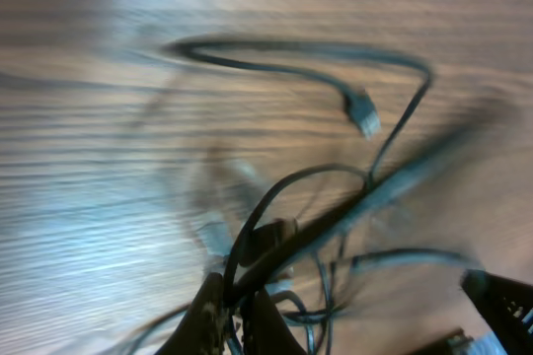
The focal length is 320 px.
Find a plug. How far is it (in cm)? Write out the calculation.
Location: (360, 109)
Endpoints: (351, 121), (374, 105)
Apparent span = √((374 − 351)² + (121 − 105)²) = 28 px
Real span ≈ 1.9 cm
Depth = focal length × real span / apparent span = 320 × 1.9 / 28 = 21.7 cm
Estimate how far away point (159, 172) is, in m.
0.167
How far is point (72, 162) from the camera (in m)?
0.147
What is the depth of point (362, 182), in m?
0.237
